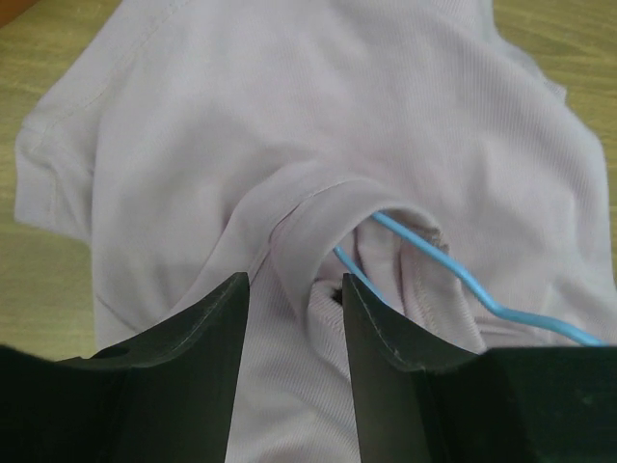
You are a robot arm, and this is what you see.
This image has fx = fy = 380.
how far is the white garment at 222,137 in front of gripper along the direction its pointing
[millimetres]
62 mm
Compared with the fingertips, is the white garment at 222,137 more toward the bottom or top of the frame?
Top
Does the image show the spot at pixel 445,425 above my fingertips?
No
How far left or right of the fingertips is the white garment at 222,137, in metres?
Left by 0.034 m
